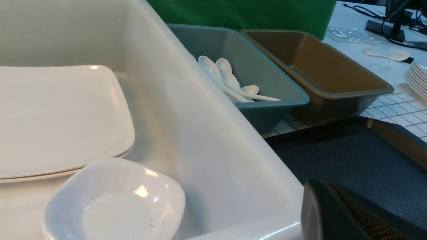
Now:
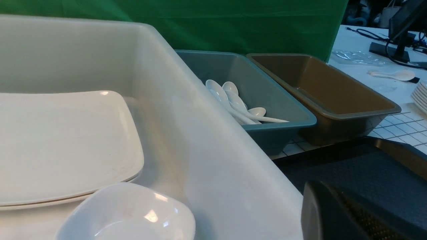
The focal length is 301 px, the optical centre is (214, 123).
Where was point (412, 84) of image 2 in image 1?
[406, 64]
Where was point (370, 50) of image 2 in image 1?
[366, 29]
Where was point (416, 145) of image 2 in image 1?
[406, 126]
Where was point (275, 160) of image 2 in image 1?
[266, 138]
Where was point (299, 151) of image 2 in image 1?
[291, 130]
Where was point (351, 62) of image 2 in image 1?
[346, 40]
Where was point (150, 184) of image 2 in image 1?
[141, 160]
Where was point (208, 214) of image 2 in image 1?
[198, 190]
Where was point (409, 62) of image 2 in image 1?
[404, 41]
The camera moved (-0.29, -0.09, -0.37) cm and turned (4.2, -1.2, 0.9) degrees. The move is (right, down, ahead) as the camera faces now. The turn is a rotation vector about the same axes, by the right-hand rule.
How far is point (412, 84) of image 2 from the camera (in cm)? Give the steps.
In image 1: (406, 64)
Lens distortion: small
Without the rotation = (406, 64) rotated by (-4.2, 1.2, -0.9) degrees = (412, 83)
Disparity in y = 83 − 84 = -1 px, too small to triangulate
Estimated depth ≈ 105.0 cm
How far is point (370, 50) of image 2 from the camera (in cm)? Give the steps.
In image 1: (366, 29)
Lens distortion: small
Without the rotation = (366, 29) rotated by (-4.2, 1.2, -0.9) degrees = (370, 49)
Disparity in y = 49 − 50 = -1 px, too small to triangulate
Estimated depth ≈ 131.3 cm
